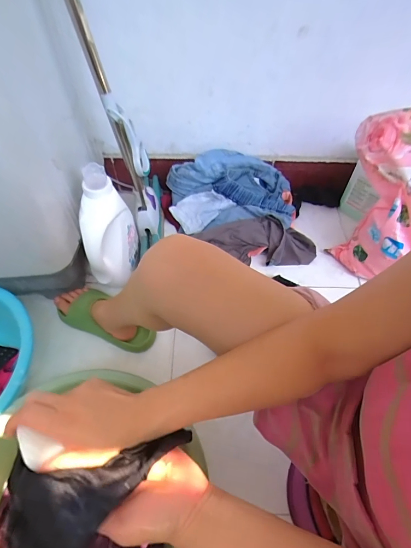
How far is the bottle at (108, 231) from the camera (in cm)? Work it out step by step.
Opposite edges: (93, 161), (121, 287)
Real size: about 29.6 cm
Size in the image = sqrt((121 - 93)^2 + (287 - 161)^2) = 129 px
Focal length: about 320 px
Distance = focal length * real size / size in the image = 320 * 29.6 / 129 = 73.4 cm
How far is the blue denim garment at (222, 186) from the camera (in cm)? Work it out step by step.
Opposite edges: (171, 194), (290, 186)
Real size: about 35.2 cm
Size in the image = sqrt((290 - 171)^2 + (194 - 186)^2) = 119 px
Distance = focal length * real size / size in the image = 320 * 35.2 / 119 = 94.7 cm
